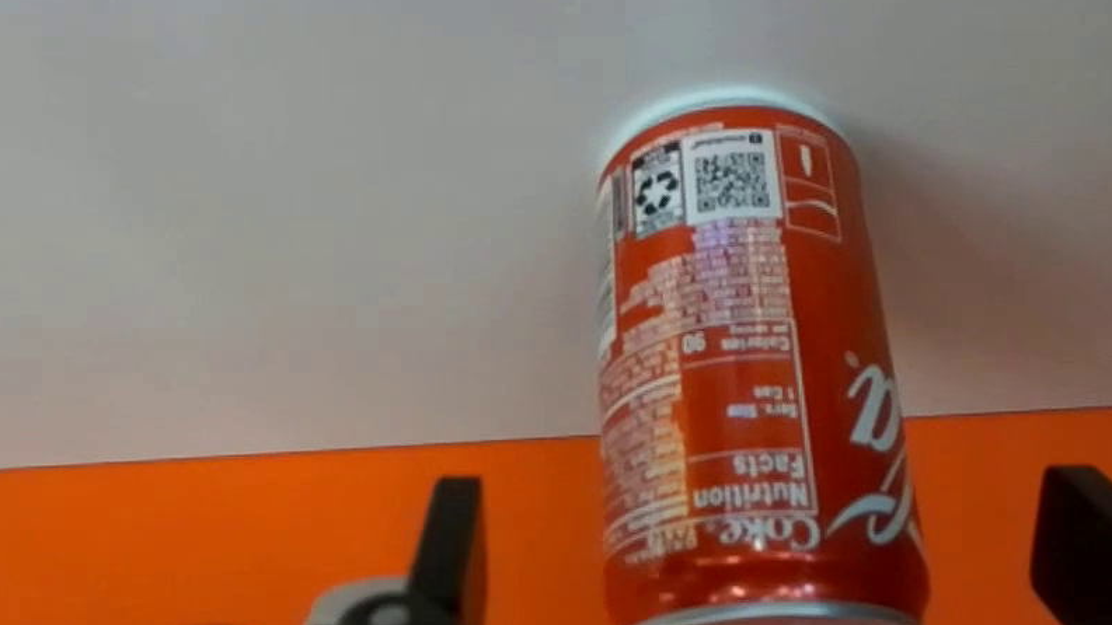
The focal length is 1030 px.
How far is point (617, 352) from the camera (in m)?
0.20
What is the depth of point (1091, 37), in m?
0.20
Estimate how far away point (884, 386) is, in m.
0.19
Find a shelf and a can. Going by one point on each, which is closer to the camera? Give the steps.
Shelf: at (152, 226), depth ≈ 25.7 cm
Can: at (742, 365), depth ≈ 18.3 cm
Depths: 18.3 < 25.7
Closer to the camera: can
